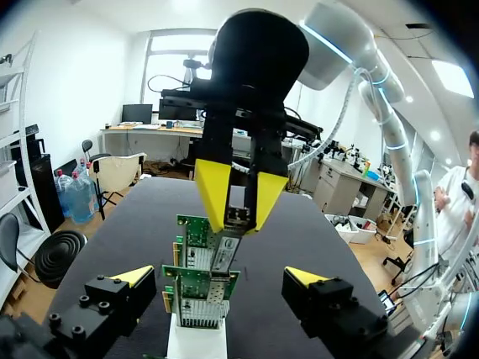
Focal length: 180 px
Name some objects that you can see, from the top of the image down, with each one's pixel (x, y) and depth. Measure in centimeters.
black computer monitor: [130, 113], 255.6 cm
black computer monitor: [165, 113], 247.0 cm
black chair: [87, 144], 172.5 cm
beige chair: [111, 175], 118.8 cm
clear plastic water bottle: [78, 193], 126.4 cm
white storage bin: [347, 235], 153.7 cm
white storage bin: [363, 236], 160.9 cm

